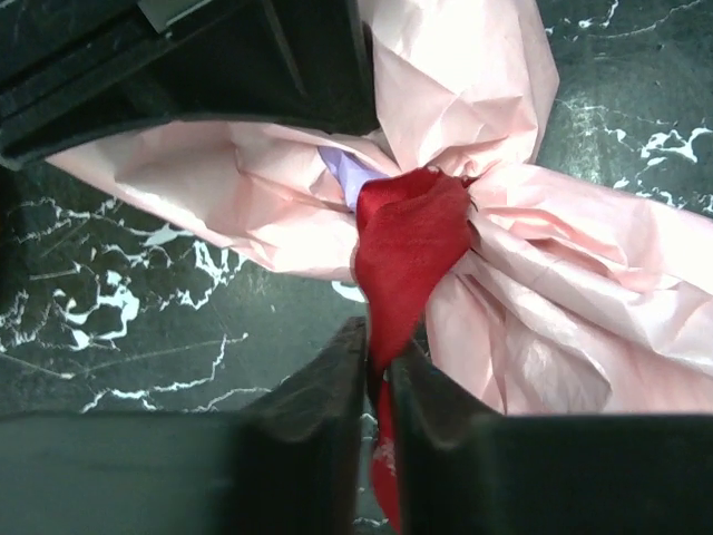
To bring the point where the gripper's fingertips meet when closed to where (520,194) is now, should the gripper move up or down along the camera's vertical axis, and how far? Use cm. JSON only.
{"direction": "up", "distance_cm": 4.1}

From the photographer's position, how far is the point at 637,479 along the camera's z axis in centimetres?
3.0

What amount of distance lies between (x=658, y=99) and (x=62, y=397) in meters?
0.288

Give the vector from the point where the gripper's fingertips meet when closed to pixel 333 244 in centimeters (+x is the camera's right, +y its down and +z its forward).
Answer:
(-1.4, -2.7, 2.2)

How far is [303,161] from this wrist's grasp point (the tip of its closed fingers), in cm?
6.6

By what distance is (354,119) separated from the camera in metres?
0.168

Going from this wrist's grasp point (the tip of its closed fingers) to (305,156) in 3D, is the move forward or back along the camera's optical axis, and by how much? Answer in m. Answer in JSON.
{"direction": "forward", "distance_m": 0.022}

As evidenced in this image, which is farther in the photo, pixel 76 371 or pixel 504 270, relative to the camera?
pixel 76 371

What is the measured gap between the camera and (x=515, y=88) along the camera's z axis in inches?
5.70

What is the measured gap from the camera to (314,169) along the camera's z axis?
0.171m

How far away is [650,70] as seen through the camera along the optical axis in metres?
0.173

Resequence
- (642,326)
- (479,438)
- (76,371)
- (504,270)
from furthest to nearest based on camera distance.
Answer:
(76,371)
(504,270)
(642,326)
(479,438)

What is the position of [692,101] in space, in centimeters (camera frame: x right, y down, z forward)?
(12.4, -6.1, 16.9)

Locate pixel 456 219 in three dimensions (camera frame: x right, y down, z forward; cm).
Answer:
(2.9, -1.4, 13.8)

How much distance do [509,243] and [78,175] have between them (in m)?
0.132

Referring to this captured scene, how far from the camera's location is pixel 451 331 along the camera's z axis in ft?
0.486

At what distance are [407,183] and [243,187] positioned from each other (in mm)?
63

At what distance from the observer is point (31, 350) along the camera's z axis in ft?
0.784

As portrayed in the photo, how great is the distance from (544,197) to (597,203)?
0.60 inches

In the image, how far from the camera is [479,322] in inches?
5.97

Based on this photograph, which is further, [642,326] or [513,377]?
[513,377]

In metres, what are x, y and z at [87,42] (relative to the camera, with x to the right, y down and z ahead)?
(-0.055, -0.046, 0.101)

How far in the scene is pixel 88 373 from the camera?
0.231m

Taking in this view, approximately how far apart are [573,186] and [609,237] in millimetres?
19

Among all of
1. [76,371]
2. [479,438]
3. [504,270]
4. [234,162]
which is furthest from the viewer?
[76,371]

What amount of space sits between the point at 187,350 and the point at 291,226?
0.281 feet

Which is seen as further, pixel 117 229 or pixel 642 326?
pixel 117 229
